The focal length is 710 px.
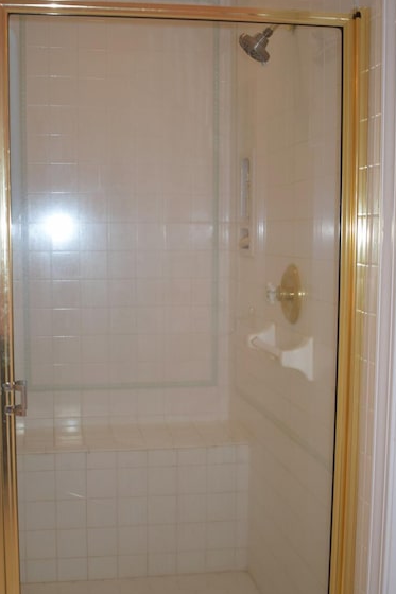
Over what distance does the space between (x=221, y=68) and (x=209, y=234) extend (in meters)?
0.47

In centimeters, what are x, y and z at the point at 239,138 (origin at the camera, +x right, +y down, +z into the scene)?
(12, -48, 215)

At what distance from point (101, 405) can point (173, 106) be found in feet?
2.90

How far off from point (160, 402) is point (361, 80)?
0.98m

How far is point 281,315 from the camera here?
201 cm

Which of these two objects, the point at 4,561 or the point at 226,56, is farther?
the point at 226,56

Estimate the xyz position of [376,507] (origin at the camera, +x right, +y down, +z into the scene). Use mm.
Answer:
(409, 485, 1625)

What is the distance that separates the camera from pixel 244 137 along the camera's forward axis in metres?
2.14

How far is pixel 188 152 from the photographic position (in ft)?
6.85

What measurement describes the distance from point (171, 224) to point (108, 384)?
502mm

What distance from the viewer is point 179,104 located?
2.08 meters

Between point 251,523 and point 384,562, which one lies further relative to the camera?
point 251,523

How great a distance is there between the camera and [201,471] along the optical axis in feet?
6.54

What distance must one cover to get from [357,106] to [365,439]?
78cm

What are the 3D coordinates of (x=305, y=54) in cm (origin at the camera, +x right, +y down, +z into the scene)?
(27, -61, 181)

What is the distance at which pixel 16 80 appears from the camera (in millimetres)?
1624

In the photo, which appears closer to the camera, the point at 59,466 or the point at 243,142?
the point at 59,466

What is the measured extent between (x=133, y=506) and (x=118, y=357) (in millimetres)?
409

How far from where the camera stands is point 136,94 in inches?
78.9

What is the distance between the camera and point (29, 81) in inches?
66.1

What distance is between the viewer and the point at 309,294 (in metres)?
1.89
